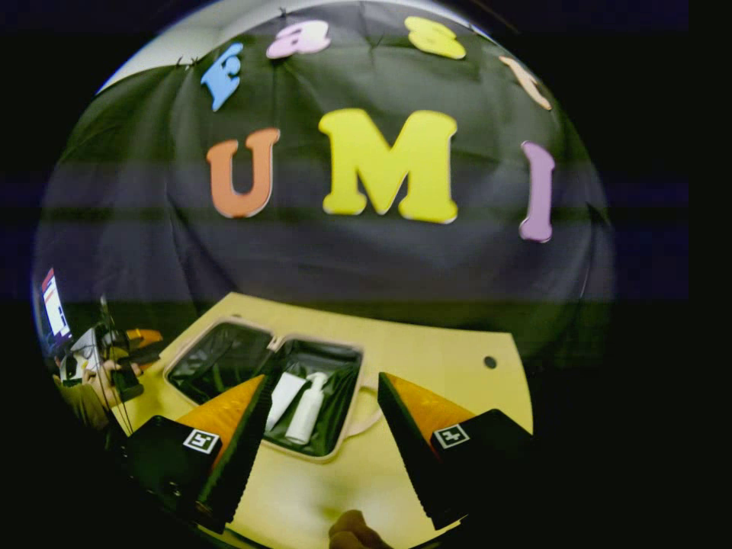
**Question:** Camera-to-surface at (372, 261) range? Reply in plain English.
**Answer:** The distance from the camera to the surface at (372, 261) is 28.9 inches.

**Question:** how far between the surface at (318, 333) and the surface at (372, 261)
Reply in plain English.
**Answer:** The 3D distance between the surface at (318, 333) and the surface at (372, 261) comes to 11.2 inches.

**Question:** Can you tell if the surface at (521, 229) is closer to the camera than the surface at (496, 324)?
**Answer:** Yes.

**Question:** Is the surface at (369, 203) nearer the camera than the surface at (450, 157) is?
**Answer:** No.

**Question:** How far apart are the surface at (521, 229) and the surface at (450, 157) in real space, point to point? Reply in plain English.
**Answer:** The real-world distance between the surface at (521, 229) and the surface at (450, 157) is approximately 11.4 inches.

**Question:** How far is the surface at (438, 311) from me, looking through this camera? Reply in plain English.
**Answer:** The surface at (438, 311) appears at a camera distance of 30.1 inches.

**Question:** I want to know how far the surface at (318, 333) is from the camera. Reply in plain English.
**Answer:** The camera is separated from the surface at (318, 333) by 27.3 inches.

